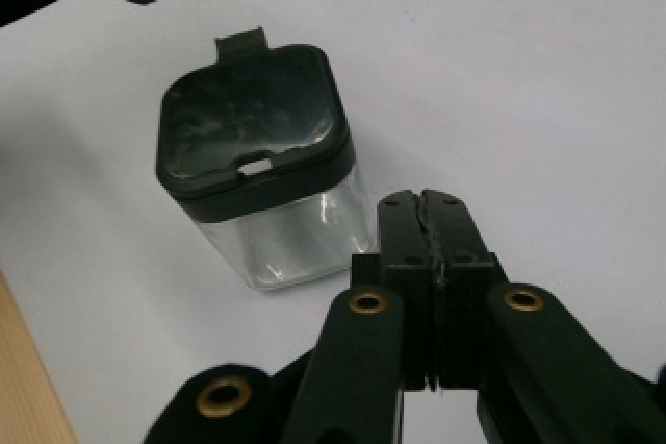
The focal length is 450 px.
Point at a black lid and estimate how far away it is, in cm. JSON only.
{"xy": [250, 132], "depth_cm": 17.0}
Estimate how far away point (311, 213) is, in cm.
18.4
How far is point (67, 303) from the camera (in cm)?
23.7
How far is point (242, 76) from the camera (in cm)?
19.0
